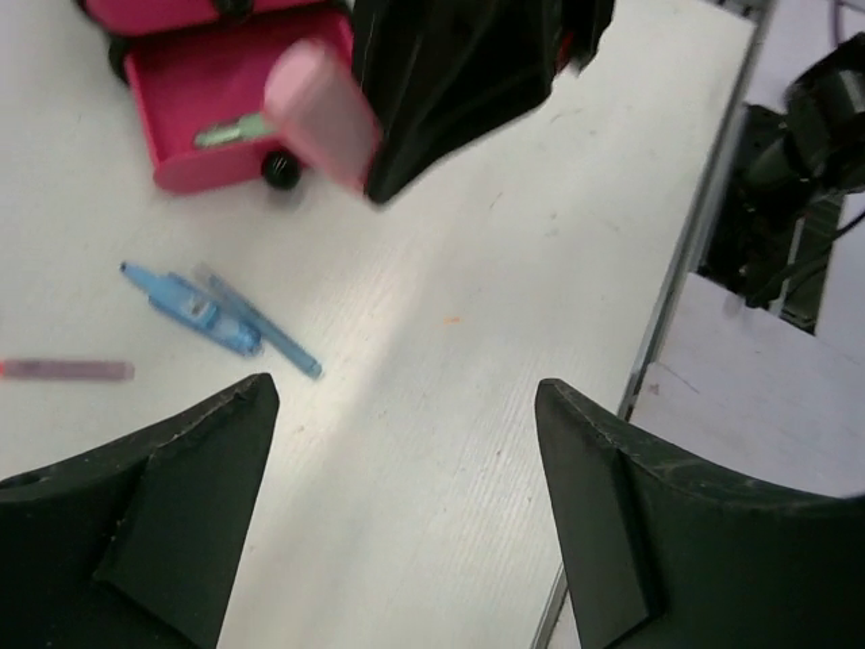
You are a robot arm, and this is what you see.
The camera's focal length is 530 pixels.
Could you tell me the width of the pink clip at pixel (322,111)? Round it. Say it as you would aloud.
three centimetres
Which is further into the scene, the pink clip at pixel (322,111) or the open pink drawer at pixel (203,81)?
the open pink drawer
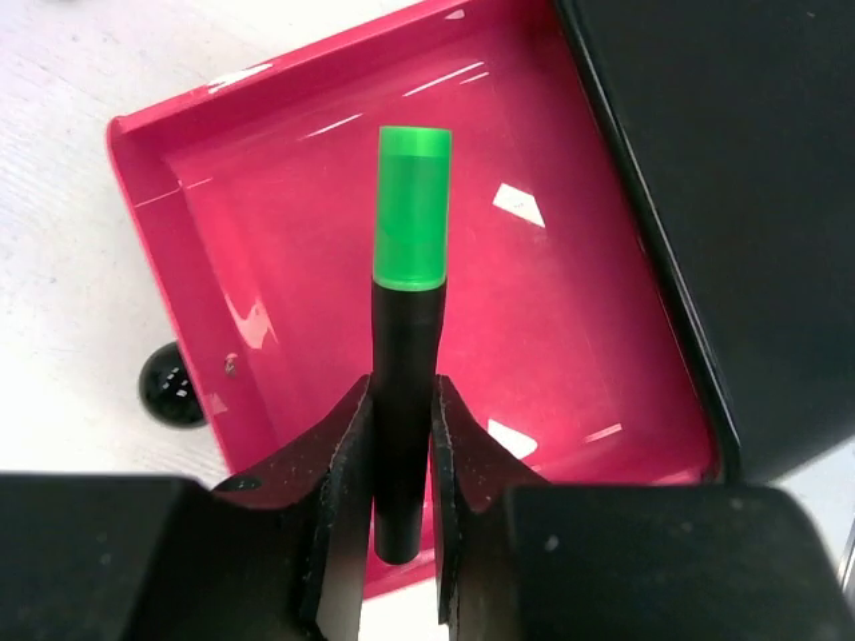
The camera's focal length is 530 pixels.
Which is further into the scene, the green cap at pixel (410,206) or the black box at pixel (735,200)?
the black box
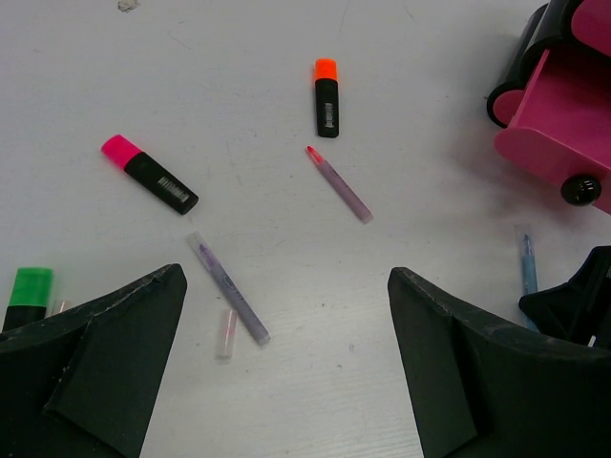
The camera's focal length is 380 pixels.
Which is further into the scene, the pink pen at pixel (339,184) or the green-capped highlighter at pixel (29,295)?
the pink pen
